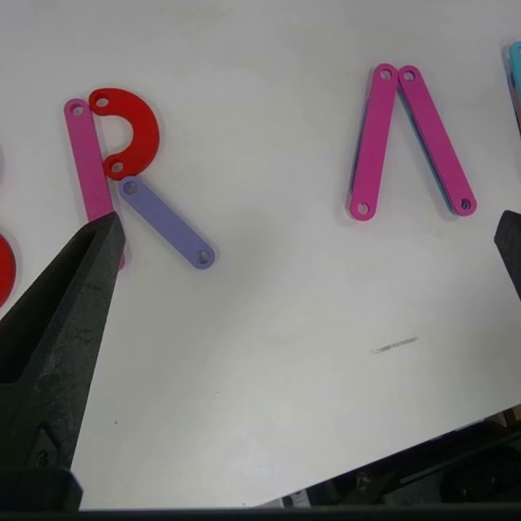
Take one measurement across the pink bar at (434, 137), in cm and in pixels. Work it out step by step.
Actual span ≈ 13.3 cm
Edge pixels: (403, 66), (468, 215)
Apparent span = sqrt((468 - 403)^2 + (215 - 66)^2) = 163 px
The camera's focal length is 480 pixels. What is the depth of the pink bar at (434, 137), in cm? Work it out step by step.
Distance from the camera = focal length * actual span / apparent span = 480 * 13.3 / 163 = 39.2 cm
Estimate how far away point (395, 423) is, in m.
0.355
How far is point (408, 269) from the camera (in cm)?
37.6
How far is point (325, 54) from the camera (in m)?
0.394
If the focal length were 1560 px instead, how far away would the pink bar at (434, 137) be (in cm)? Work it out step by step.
Distance from the camera = focal length * actual span / apparent span = 1560 * 13.3 / 163 = 127.3 cm
